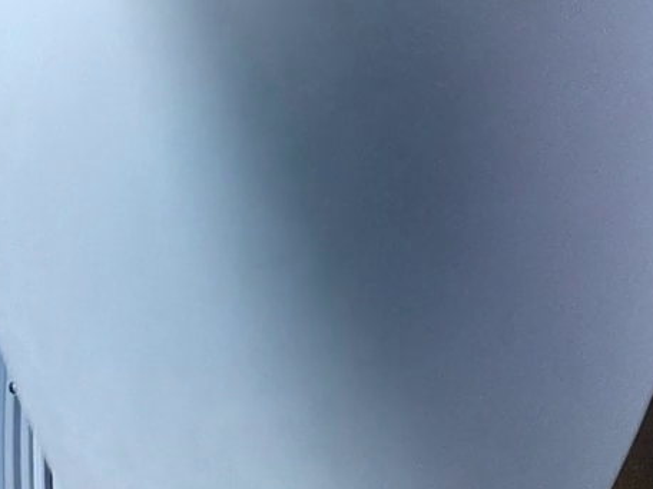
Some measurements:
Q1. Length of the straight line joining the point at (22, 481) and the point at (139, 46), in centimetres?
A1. About 37.1 centimetres, straight-line.

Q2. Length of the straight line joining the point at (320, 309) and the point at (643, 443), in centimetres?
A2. About 30.4 centimetres, straight-line.

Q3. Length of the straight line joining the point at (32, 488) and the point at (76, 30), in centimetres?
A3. About 36.4 centimetres, straight-line.

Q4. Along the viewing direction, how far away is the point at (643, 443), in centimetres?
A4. 24.1 centimetres from the camera.

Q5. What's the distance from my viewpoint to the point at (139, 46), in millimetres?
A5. 37 millimetres from the camera.

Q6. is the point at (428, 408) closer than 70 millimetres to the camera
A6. Yes.

